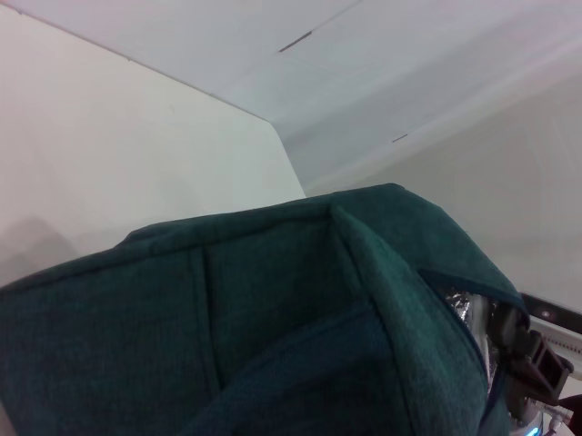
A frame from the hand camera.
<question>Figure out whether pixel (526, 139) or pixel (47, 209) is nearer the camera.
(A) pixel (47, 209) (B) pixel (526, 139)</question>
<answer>A</answer>
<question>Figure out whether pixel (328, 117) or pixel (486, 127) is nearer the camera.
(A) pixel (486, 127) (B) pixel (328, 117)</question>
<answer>B</answer>
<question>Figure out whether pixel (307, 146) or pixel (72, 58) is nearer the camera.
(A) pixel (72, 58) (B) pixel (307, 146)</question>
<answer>A</answer>
